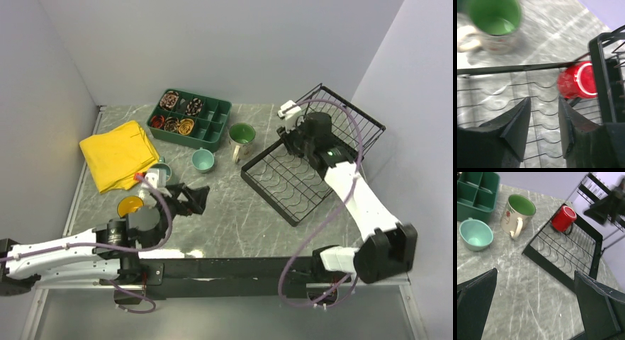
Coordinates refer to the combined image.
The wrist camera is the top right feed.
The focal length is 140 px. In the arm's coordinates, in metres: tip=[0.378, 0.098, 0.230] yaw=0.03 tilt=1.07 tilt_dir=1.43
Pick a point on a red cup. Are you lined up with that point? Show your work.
Red cup: pixel (578, 80)
Where the gripper would land, going straight down: (523, 103)
Error right in the image ≈ 0.098 m
Error up in the image ≈ 0.047 m
Image right, in the arm's axes = (cos(yaw), sin(yaw)) = (cos(0.03), sin(0.03)) = (1.000, 0.030)
Image up, in the arm's axes = (-sin(yaw), cos(yaw)) = (-0.030, 1.000)
Move = error right × image right + error up × image up = 0.098 × (1.000, 0.030) + 0.047 × (-0.030, 1.000) = (0.097, 0.050) m
Target = tip + move = (0.378, 0.098) + (0.097, 0.050) = (0.475, 0.148) m
Length of the move = √(0.097² + 0.050²) = 0.109 m
Lined up (within 0.02 m)? 0.109 ≥ 0.02, so no
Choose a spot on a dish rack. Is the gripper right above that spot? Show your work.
Dish rack: pixel (504, 68)
Where the gripper would land, going straight down: (523, 103)
Error right in the image ≈ -0.049 m
Error up in the image ≈ 0.072 m
Image right, in the arm's axes = (cos(yaw), sin(yaw)) = (cos(0.03), sin(0.03)) = (1.000, 0.030)
Image up, in the arm's axes = (-sin(yaw), cos(yaw)) = (-0.030, 1.000)
Move = error right × image right + error up × image up = -0.049 × (1.000, 0.030) + 0.072 × (-0.030, 1.000) = (-0.051, 0.071) m
Target = tip + move = (0.378, 0.098) + (-0.051, 0.071) = (0.327, 0.169) m
Length of the move = √((-0.051)² + 0.071²) = 0.087 m
Lined up (within 0.02 m)? 0.087 ≥ 0.02, so no
